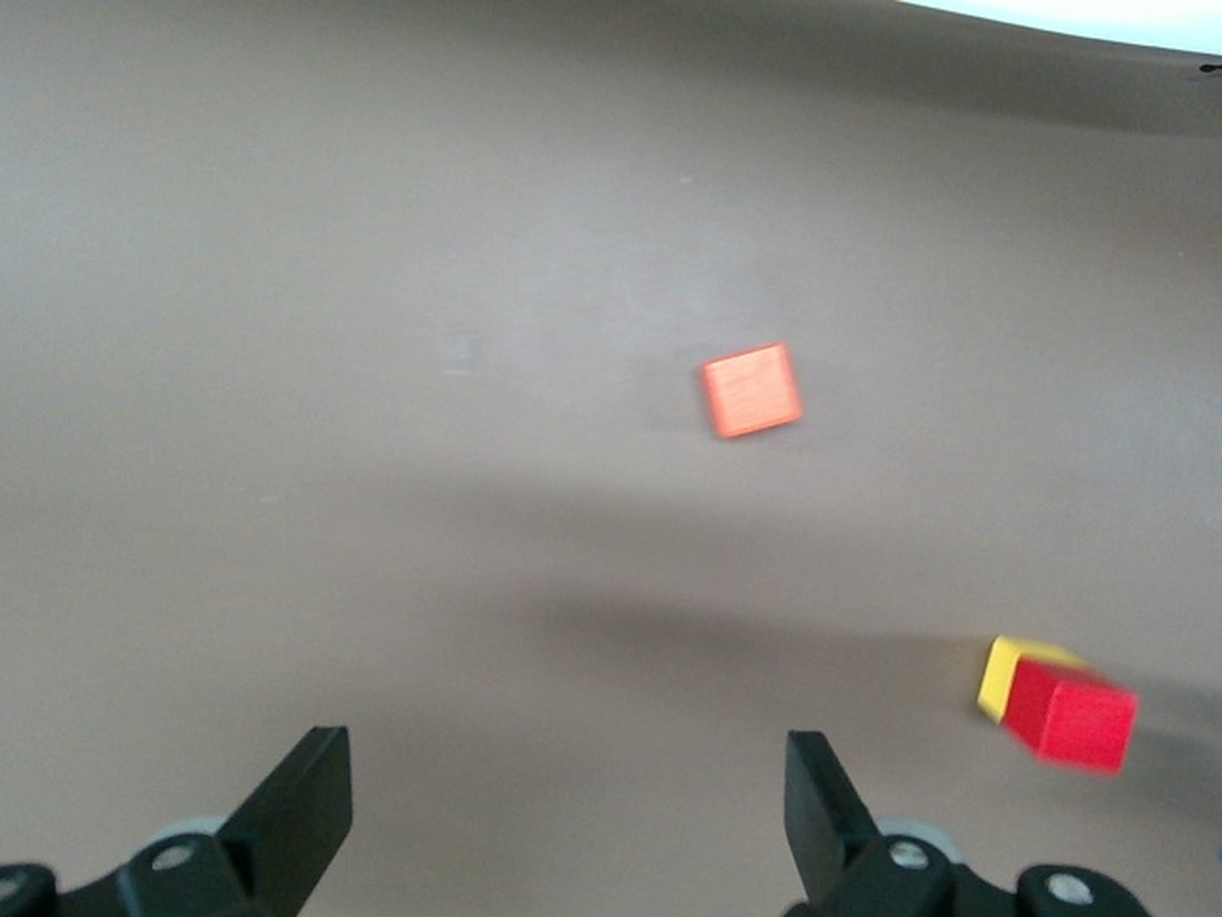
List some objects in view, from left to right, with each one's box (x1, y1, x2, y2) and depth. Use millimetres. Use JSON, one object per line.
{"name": "orange block", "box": [703, 342, 802, 437], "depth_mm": 460}
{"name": "yellow block", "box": [978, 636, 1088, 722], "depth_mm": 500}
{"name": "red block", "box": [1002, 659, 1138, 776], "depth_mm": 432}

